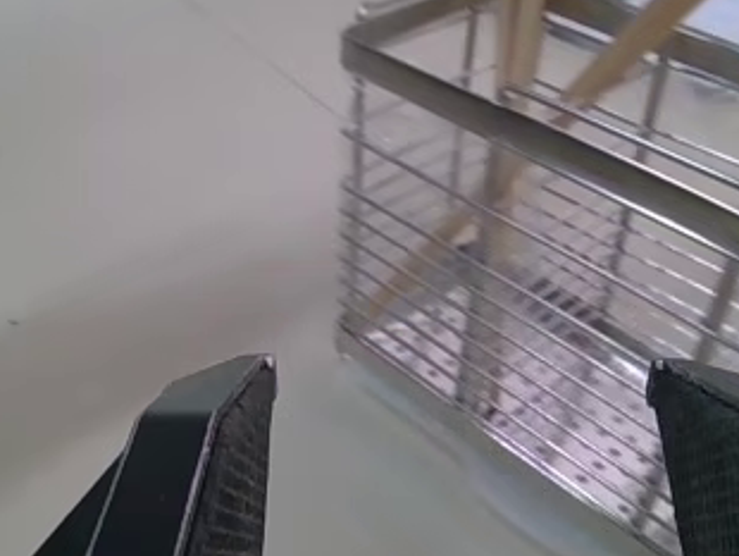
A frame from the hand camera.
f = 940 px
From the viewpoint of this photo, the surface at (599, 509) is 0.301 m away.
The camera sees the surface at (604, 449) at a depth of 0.330 m.
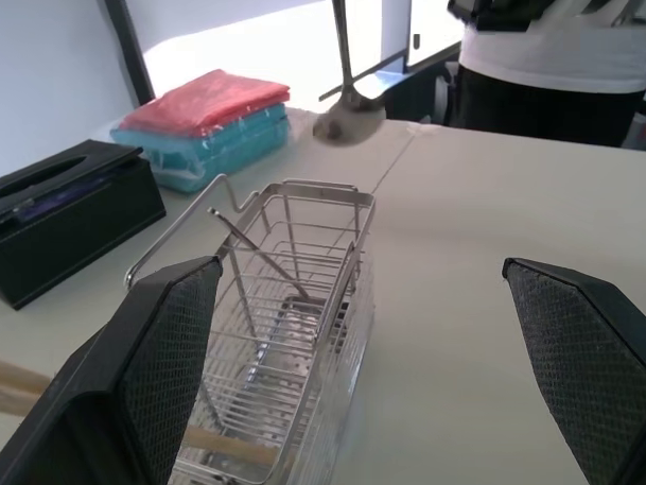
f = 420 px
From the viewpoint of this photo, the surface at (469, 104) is 0.898 m away.
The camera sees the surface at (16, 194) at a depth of 0.422 m.
